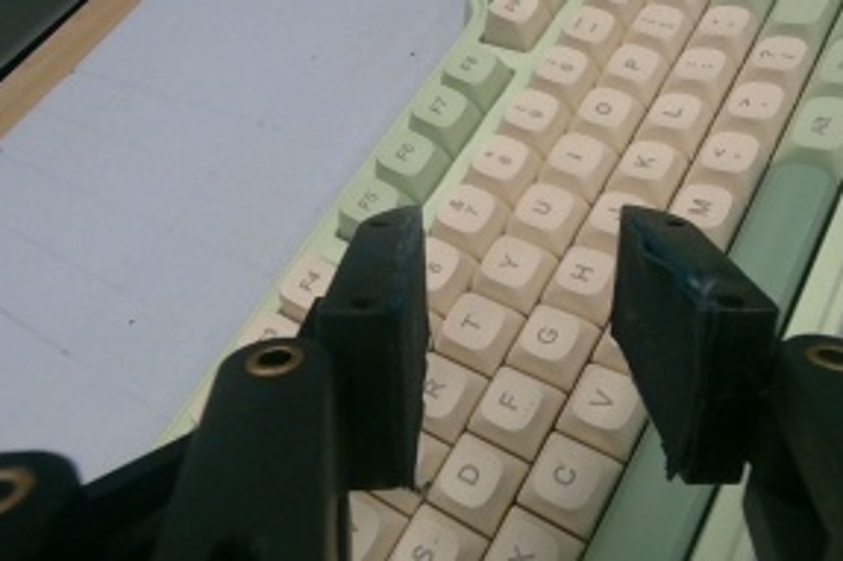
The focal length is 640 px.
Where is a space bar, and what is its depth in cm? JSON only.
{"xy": [653, 515], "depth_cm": 12.9}
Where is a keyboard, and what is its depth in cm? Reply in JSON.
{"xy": [697, 83], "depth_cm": 18.1}
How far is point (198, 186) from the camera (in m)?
0.27
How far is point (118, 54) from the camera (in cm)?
33.9
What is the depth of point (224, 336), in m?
0.22
